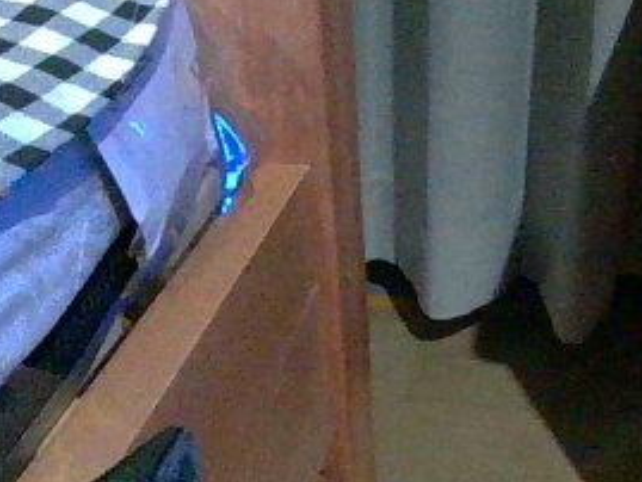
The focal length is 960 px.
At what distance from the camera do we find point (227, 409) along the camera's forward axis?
1.125 ft

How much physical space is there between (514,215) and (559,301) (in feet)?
0.317

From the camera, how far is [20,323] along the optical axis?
0.278 meters

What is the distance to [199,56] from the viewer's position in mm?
411

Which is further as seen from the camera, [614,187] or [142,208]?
[614,187]

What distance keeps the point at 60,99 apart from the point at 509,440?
1.996ft

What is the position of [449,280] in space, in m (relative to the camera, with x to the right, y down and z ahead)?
(0.126, 0.038, 0.919)

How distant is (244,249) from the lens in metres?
0.365

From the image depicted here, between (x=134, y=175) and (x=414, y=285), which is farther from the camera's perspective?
(x=414, y=285)

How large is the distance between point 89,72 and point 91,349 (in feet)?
0.280

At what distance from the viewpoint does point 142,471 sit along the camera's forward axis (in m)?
0.094

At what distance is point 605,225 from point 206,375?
0.618m

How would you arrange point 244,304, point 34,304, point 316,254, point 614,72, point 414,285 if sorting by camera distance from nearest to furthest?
point 34,304 → point 244,304 → point 316,254 → point 614,72 → point 414,285

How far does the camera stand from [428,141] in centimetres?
85.4

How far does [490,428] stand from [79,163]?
0.599m

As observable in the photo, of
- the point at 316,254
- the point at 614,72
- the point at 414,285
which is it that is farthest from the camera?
the point at 414,285

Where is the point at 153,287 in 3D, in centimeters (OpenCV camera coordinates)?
(-5.7, 1.6, 34.6)

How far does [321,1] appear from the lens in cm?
39.5

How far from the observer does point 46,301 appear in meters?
0.289

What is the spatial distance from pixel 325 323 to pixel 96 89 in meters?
0.192

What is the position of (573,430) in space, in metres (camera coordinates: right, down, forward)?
(0.223, 0.168, 0.815)

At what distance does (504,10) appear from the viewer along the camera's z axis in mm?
775

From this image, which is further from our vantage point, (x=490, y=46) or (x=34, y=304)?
(x=490, y=46)
